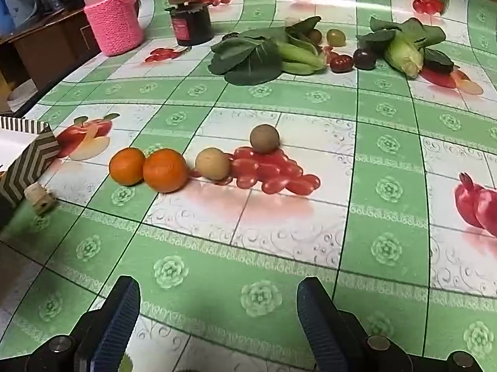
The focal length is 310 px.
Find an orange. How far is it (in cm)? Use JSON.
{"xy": [164, 169], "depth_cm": 21.5}
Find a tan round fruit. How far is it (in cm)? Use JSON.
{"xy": [212, 164], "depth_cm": 21.4}
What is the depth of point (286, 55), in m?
0.297
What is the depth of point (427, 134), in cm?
22.1
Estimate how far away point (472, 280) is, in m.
0.138
